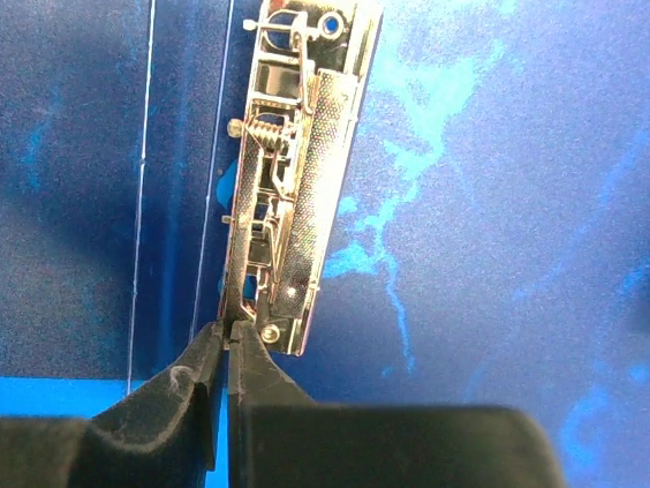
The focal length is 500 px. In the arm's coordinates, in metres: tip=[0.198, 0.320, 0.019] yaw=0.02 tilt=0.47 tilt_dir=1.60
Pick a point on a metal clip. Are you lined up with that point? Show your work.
Metal clip: at (316, 30)
Going straight down, the gripper lands at: (225, 323)
Gap right in the picture ≈ 0.024 m
Gap up in the picture ≈ 0.082 m
Picture right, in the arm's axes = (cos(yaw), sin(yaw)) = (cos(0.02), sin(0.02)) = (1.000, 0.020)
Picture up, in the arm's axes = (-sin(yaw), cos(yaw)) = (-0.020, 1.000)
Move = gap right * picture right + gap up * picture up = 0.024 * (1.000, 0.020) + 0.082 * (-0.020, 1.000) = (0.022, 0.082) m
Goal = tip + move = (0.198, 0.320) + (0.022, 0.082) = (0.220, 0.402) m
Distance to move = sqrt(0.022^2 + 0.082^2) = 0.085 m
Lined up (within 0.02 m)? 0.085 >= 0.02, so no
